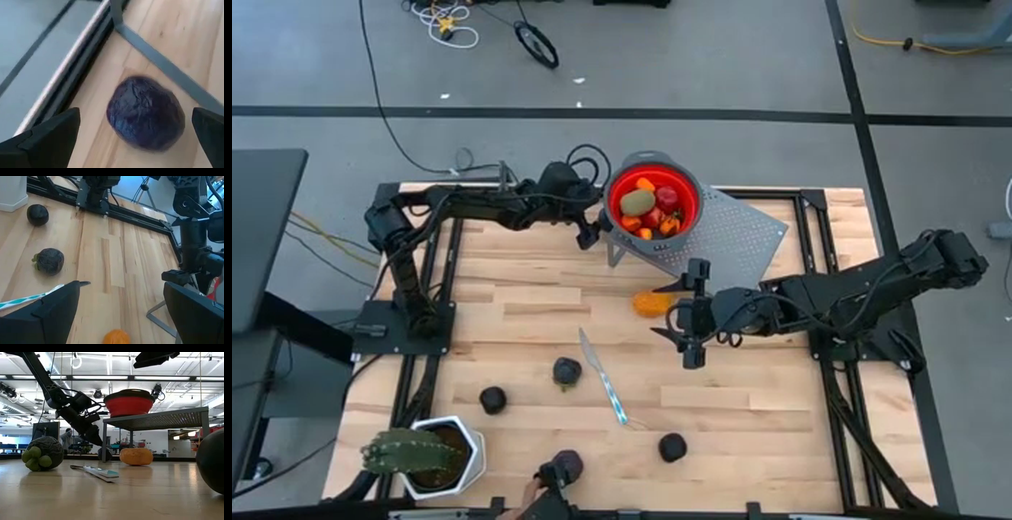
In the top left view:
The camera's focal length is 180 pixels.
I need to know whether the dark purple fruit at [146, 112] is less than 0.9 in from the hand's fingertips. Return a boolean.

true

